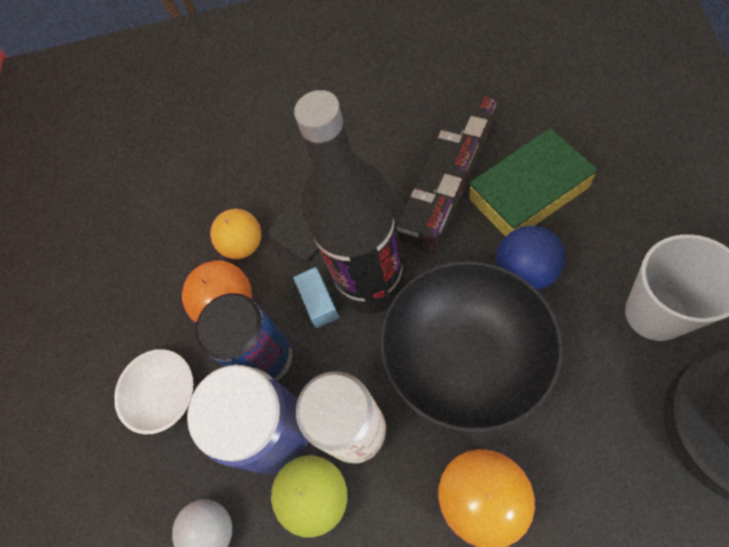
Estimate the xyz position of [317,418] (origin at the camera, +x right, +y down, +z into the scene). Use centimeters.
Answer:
(-4.0, 12.2, 46.1)

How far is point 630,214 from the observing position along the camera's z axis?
0.629 m

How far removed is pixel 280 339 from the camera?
566 millimetres

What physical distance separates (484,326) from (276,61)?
1.599ft

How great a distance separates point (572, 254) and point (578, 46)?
296 mm

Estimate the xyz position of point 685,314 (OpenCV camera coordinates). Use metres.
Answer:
(0.316, 0.041, 0.575)

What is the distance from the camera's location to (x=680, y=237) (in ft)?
1.679

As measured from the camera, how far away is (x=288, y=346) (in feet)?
1.950

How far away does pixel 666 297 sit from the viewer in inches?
22.99

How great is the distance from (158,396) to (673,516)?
0.519m

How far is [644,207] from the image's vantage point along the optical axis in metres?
0.630

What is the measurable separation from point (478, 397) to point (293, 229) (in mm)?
288

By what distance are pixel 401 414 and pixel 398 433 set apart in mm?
20

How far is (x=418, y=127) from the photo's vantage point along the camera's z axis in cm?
71.4

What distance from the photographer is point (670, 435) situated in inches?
20.67

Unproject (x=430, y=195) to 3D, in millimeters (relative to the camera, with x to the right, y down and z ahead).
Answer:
(72, -87, 627)

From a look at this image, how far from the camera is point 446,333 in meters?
0.597
